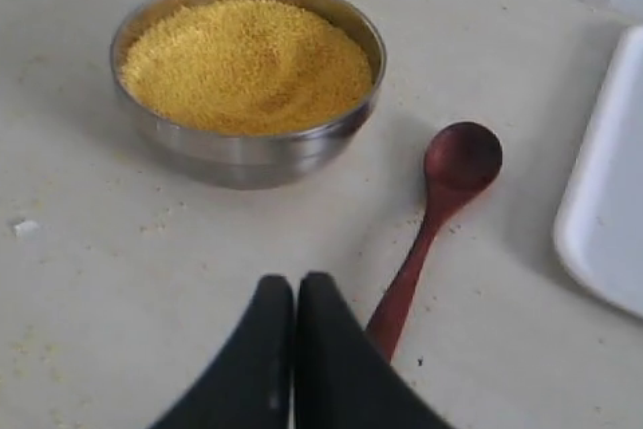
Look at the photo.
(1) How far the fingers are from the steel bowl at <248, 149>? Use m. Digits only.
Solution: 0.18
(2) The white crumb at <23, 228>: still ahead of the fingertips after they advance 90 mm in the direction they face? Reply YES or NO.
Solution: YES
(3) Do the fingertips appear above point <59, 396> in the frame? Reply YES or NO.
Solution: YES
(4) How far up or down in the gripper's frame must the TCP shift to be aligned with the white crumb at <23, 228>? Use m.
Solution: down 0.08
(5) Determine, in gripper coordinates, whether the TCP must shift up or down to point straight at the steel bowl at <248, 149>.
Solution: down
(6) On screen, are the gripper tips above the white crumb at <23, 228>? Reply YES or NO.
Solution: NO
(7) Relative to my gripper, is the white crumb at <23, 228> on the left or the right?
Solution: left
